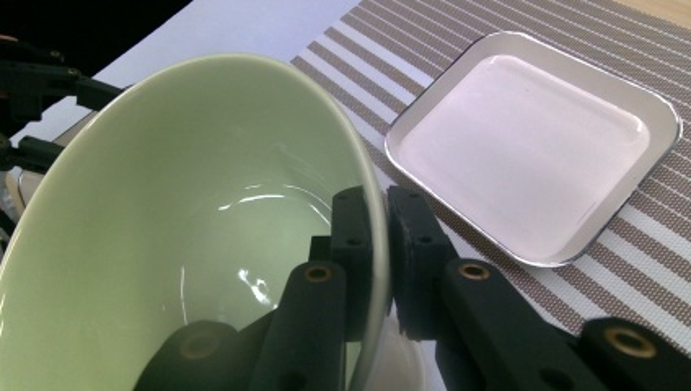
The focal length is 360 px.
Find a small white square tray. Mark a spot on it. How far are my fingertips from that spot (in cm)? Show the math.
Where the fingertips would meet: at (372, 215), depth ≈ 11.2 cm
Small white square tray: at (532, 139), depth ≈ 25.9 cm
Forward = object depth - fingertip depth = 25.9 - 11.2 = 14.7 cm
Right of the fingertips ≈ 12.9 cm
Down from the fingertips ≈ -4.7 cm
Distance = √(forward² + right² + down²) = √(14.7² + 12.9² + (-4.7)²) = 20.1 cm
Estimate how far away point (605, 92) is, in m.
0.25
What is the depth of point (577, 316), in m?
0.21
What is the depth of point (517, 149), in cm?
25.8
